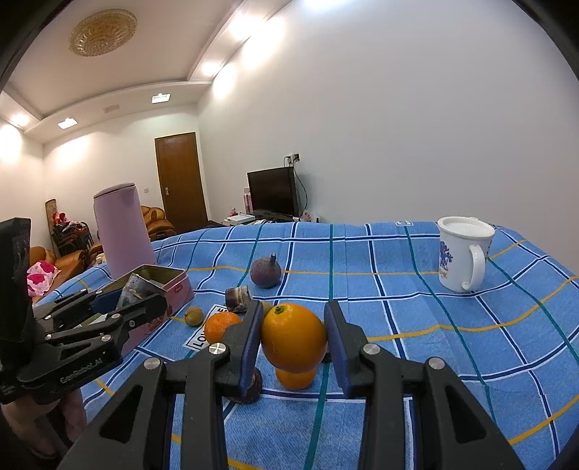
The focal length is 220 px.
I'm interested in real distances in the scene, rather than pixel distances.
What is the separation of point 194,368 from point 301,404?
0.439ft

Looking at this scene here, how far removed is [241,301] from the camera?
28.4 cm

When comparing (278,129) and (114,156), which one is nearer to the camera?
(278,129)

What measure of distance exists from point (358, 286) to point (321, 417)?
0.217 meters

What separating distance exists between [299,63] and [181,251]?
6.252ft

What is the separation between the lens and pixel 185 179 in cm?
396.8

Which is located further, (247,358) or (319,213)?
(319,213)

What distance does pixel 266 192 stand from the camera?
7.073 feet

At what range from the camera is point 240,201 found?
3020 millimetres

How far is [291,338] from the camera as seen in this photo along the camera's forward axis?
95 millimetres

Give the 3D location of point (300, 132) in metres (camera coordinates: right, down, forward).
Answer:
(0.077, -1.002, 1.730)

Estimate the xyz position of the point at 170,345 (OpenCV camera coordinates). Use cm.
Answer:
(-15.4, 12.2, 23.1)

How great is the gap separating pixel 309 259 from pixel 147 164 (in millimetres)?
4472

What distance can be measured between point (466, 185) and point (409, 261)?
946 mm

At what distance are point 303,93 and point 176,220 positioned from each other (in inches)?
139.83

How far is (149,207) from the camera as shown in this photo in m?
3.352

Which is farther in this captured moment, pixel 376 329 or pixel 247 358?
pixel 376 329

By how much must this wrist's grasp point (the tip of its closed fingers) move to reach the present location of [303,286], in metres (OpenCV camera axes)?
(0.017, 0.022, 0.216)

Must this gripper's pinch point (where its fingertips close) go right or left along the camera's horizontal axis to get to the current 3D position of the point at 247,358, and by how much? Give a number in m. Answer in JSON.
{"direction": "left", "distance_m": 0.018}

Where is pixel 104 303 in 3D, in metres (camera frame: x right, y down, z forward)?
(-0.166, 0.049, 0.140)

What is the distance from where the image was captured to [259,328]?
104mm

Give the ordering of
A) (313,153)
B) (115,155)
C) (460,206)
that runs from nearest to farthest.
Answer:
(460,206) → (313,153) → (115,155)

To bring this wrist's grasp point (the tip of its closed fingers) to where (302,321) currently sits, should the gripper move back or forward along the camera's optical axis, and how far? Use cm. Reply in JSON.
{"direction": "back", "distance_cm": 2.9}

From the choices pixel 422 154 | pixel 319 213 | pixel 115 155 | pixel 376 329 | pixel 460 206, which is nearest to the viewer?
pixel 376 329

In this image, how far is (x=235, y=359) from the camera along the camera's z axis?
73 mm

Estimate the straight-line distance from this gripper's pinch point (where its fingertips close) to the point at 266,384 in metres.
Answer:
0.106

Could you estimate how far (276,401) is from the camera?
160mm
